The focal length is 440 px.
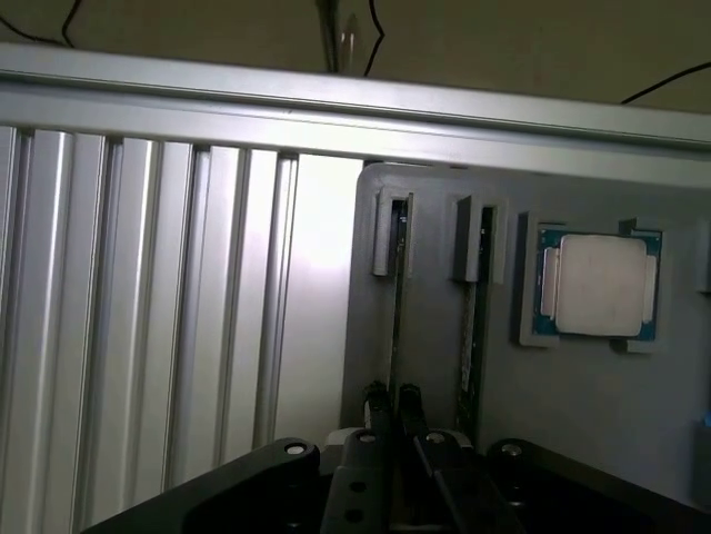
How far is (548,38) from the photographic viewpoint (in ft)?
3.423

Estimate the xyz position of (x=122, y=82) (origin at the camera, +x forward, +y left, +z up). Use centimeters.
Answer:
(19.3, 10.3, 8.4)

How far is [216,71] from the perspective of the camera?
194mm

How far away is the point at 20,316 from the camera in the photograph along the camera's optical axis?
0.195 meters

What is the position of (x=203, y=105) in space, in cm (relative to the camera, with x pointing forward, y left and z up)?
(19.9, 6.9, 7.6)

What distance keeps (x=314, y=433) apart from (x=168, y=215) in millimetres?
119

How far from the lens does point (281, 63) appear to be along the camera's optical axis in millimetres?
1006

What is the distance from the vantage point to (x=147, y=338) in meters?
0.198

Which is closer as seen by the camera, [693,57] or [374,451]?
[374,451]

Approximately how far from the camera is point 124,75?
0.632 ft

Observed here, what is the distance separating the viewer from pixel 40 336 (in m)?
0.195

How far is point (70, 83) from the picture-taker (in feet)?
0.636

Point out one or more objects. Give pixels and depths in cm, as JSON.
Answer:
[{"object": "ram", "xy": [398, 295], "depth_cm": 18.7}, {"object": "square silver processor chip", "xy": [600, 284], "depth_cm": 18.0}, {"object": "grey holder", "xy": [577, 401], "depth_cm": 19.3}]

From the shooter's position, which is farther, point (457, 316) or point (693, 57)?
point (693, 57)

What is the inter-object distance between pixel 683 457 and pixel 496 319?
106 mm

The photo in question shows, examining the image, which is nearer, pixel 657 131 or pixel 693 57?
pixel 657 131

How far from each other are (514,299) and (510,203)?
0.140ft

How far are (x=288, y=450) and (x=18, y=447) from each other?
169 mm
